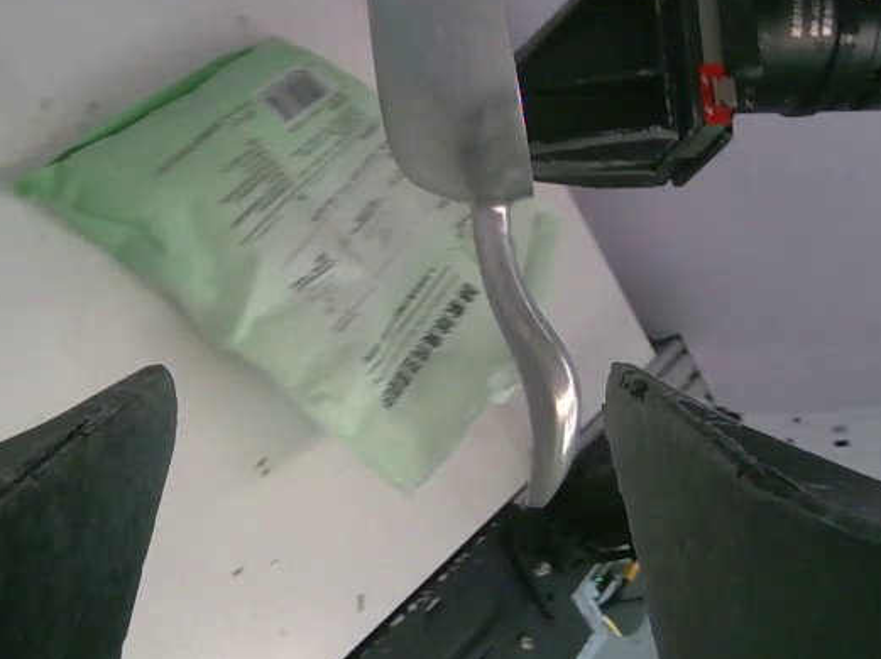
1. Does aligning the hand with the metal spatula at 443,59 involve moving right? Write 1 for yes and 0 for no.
1
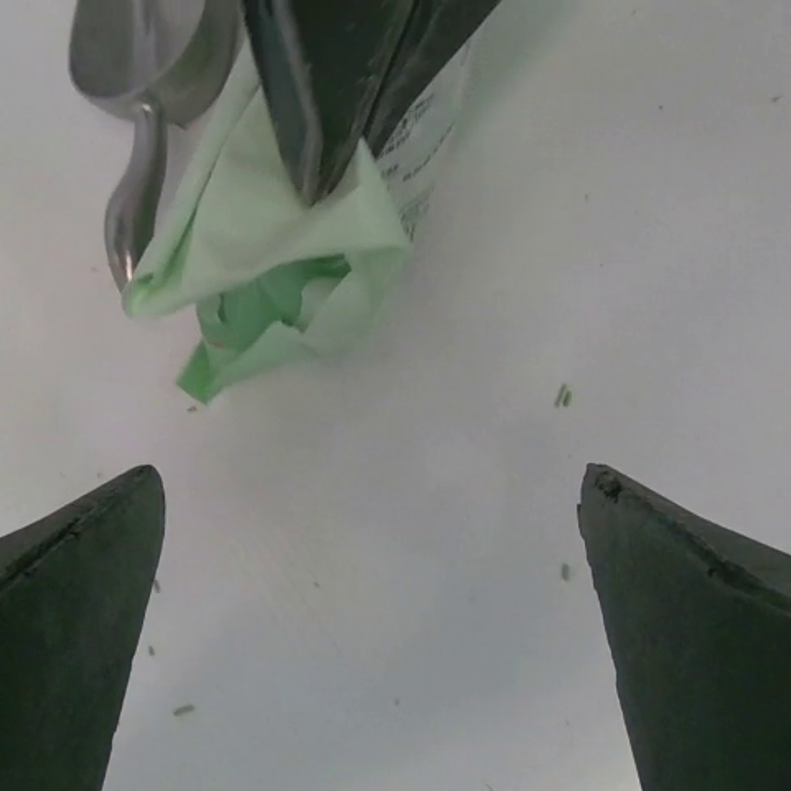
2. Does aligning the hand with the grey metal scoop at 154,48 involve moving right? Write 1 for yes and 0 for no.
0
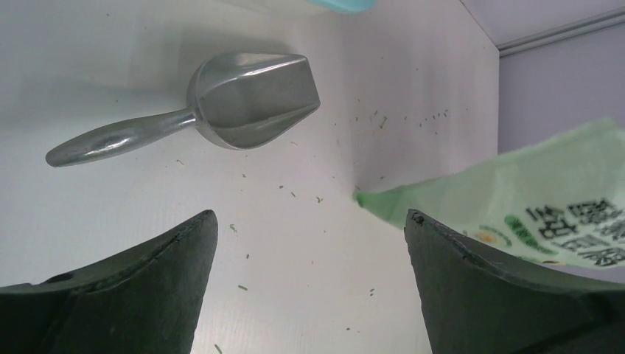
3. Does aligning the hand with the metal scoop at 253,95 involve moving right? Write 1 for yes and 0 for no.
0
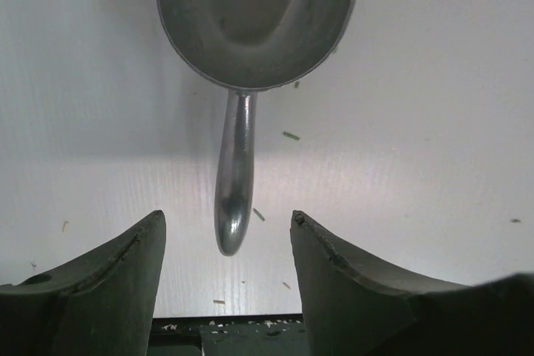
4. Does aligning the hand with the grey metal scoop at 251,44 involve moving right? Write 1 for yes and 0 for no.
1
